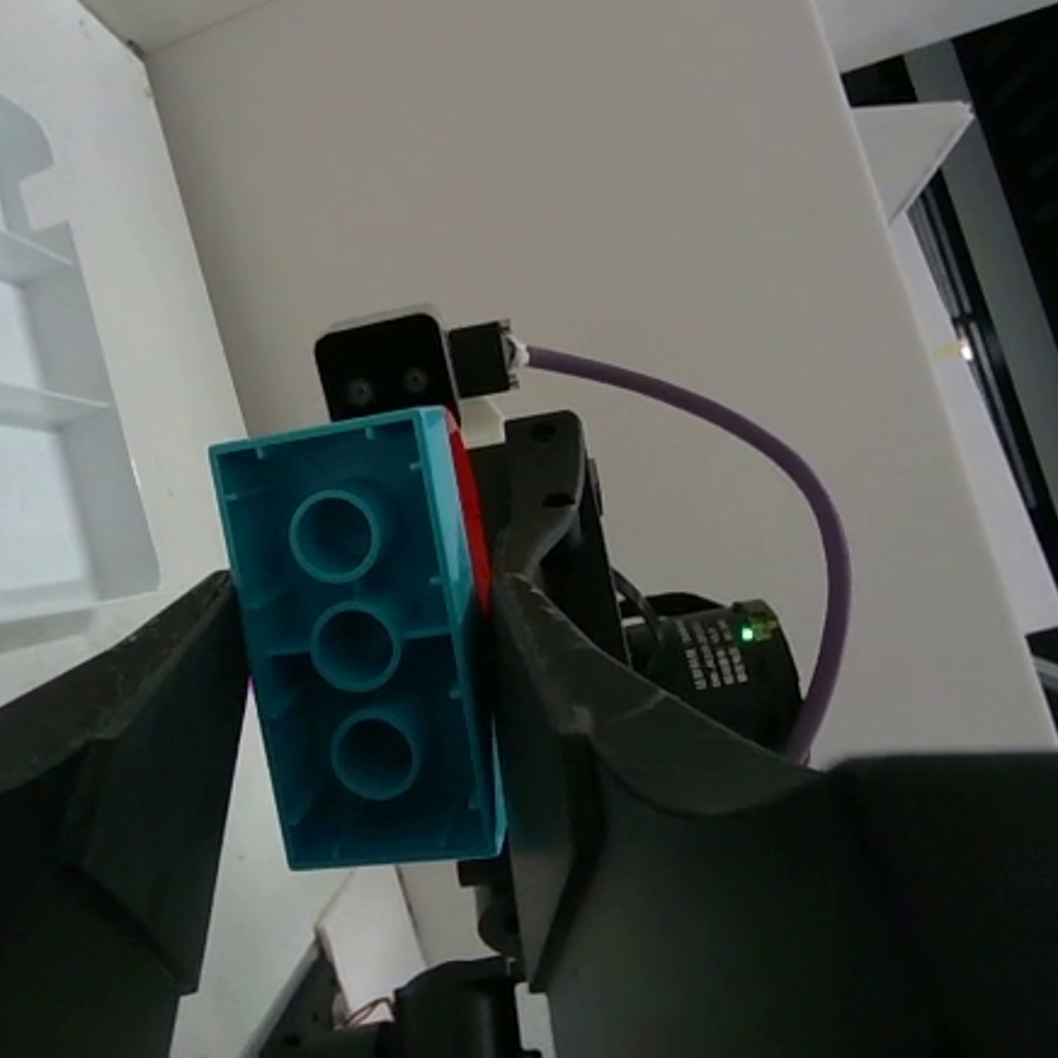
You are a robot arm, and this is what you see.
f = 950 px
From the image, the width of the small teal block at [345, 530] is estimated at 3 centimetres.
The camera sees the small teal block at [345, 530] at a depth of 14 centimetres.
